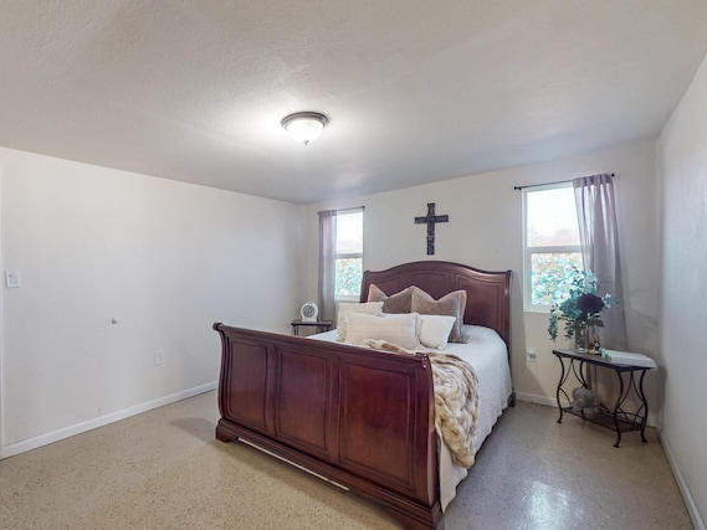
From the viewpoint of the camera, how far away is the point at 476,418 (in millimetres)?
2115

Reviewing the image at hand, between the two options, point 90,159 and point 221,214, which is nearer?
point 90,159

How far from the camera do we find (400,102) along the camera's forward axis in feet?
6.64

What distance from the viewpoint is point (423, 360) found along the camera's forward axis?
176 cm

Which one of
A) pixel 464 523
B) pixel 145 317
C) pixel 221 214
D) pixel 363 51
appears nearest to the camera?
pixel 363 51

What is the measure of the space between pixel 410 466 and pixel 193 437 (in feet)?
6.25

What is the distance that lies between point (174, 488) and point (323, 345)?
126 cm

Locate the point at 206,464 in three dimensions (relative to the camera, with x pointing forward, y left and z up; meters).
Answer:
(2.36, 1.01, -1.38)

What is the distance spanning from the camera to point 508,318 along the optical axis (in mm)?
3380

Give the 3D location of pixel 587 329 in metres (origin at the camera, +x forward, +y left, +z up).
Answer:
(2.97, -1.94, -0.54)

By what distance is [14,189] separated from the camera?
256 cm

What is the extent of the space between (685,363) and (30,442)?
451 centimetres

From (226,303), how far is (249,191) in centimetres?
138

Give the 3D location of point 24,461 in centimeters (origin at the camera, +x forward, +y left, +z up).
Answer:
(242, 237, -141)

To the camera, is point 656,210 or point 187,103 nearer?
point 187,103

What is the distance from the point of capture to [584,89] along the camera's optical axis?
76.9 inches

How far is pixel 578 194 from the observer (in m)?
3.11

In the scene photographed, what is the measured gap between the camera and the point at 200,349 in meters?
3.81

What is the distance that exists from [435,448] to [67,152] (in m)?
3.33

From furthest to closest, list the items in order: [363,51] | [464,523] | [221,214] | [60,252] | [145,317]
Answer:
[221,214], [145,317], [60,252], [464,523], [363,51]

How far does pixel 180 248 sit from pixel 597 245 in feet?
12.9

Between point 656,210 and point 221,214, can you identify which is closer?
point 656,210

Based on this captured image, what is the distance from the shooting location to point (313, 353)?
86.8 inches
